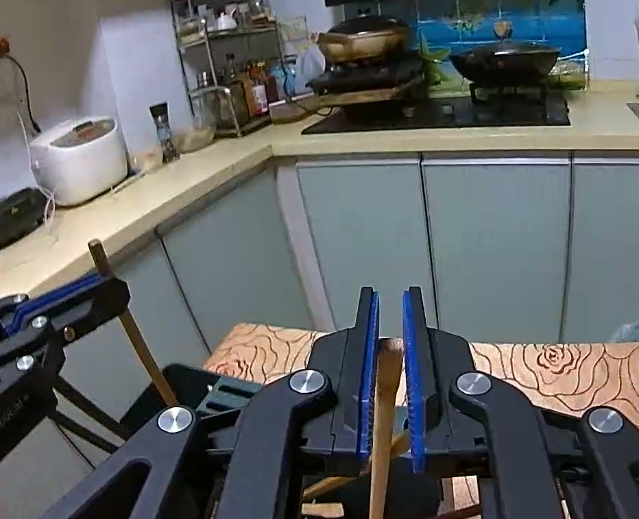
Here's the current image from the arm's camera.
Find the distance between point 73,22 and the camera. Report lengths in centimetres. 103.9 cm
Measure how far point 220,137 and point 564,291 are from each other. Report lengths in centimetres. 118.6 cm
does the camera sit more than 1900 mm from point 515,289 no
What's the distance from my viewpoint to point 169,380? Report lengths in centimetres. 30.4 cm
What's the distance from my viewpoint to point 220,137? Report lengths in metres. 1.397 m
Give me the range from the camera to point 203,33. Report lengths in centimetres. 118.9 cm
